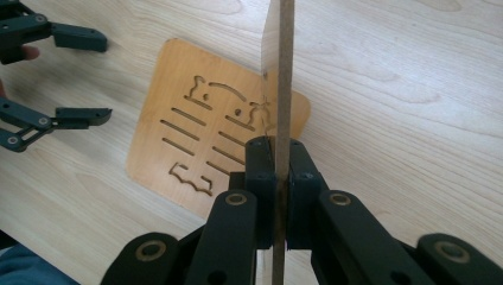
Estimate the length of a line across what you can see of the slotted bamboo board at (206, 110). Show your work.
Physical span ≈ 14.0 cm
Opposite edges: (164, 196), (231, 62)
Span in pixels = sqrt((231 - 164)^2 + (196 - 62)^2) = 150 px
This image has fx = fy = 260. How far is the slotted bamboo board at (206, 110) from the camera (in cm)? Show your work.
Depth = focal length * physical span / span in pixels = 260 * 14.0 / 150 = 24.3 cm
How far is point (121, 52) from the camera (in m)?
0.244
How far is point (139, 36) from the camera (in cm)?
23.7
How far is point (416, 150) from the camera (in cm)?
19.8
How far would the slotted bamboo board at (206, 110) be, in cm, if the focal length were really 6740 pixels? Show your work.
Depth = focal length * physical span / span in pixels = 6740 * 14.0 / 150 = 629.1 cm
